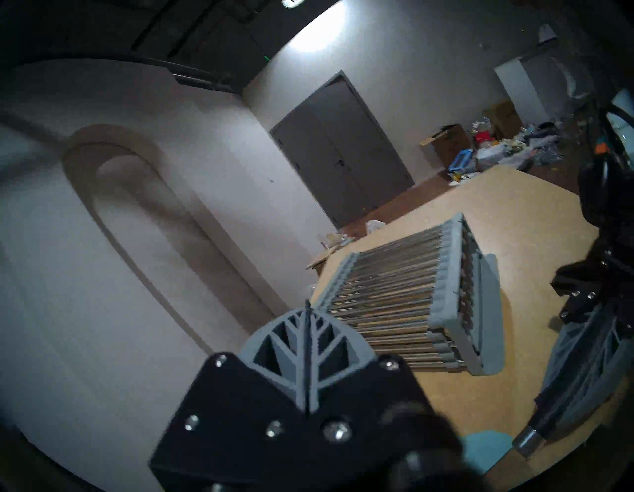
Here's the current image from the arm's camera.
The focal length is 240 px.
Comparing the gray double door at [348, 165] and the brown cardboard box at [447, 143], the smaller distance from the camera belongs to the brown cardboard box.
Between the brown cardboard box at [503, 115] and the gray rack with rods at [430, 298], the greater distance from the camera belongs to the brown cardboard box.
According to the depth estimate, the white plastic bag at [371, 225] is seventy-four inches from the camera.
